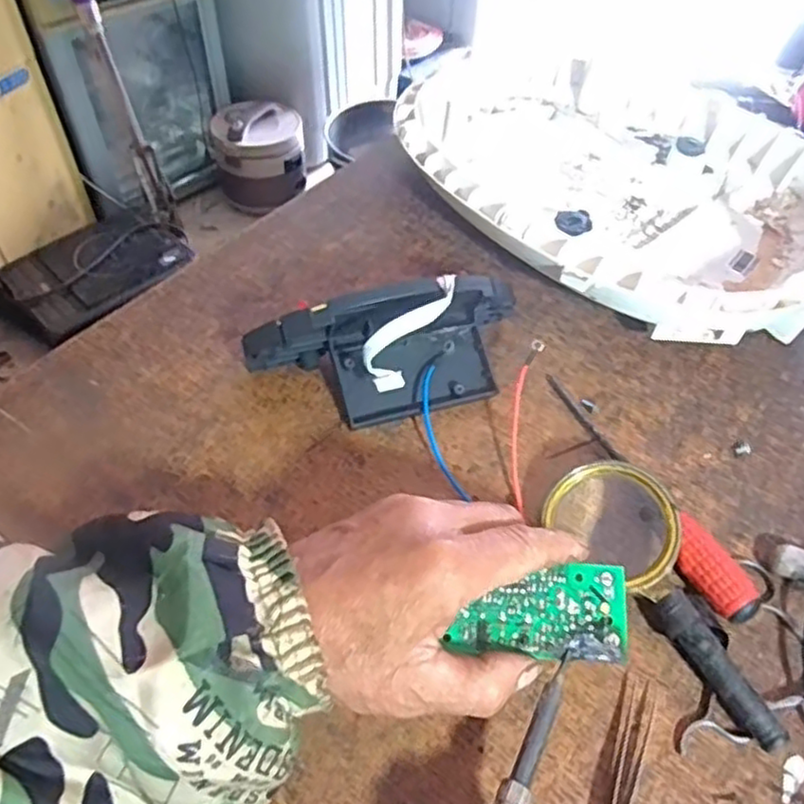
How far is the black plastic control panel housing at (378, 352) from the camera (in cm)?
40.0
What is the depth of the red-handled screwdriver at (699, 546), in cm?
38.0
